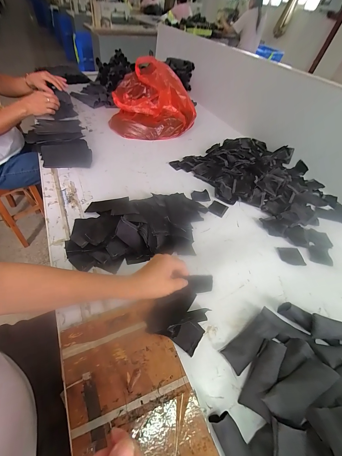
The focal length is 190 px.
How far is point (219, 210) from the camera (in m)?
0.561
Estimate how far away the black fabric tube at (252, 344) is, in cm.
33.9
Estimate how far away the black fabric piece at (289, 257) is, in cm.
47.1
